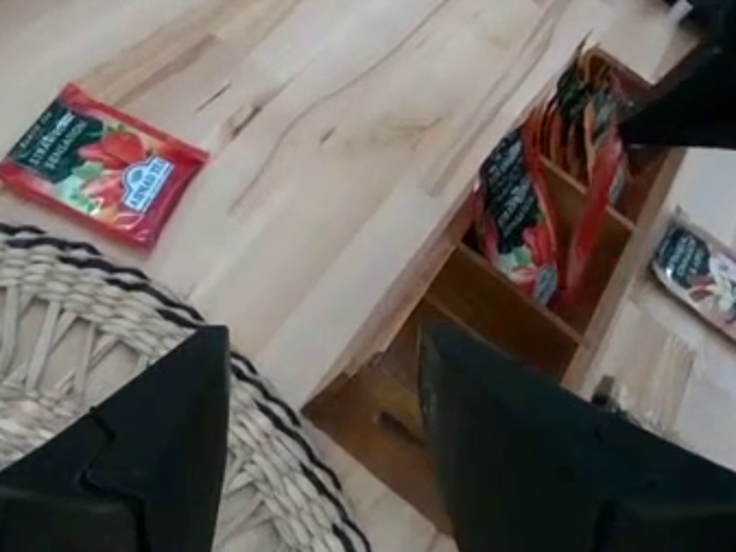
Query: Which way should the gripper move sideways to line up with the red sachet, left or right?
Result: Left.
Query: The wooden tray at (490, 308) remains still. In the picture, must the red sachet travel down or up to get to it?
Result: Down.
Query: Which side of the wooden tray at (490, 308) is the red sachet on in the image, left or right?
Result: Left.
